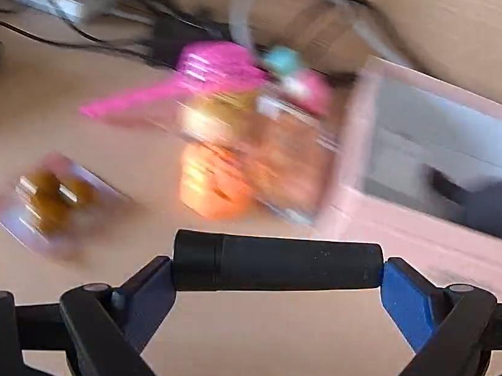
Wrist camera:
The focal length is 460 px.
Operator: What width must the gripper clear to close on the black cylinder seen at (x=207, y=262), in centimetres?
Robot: It measures about 1.5 centimetres.
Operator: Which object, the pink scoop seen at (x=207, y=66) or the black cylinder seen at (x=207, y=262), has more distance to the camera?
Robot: Probably the pink scoop.
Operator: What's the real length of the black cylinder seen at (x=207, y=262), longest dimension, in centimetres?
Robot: Around 5.9 centimetres long.
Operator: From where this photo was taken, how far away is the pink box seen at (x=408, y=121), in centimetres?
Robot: Approximately 44.1 centimetres.
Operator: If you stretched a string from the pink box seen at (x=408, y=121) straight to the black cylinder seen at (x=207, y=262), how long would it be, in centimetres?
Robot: ~35.8 centimetres
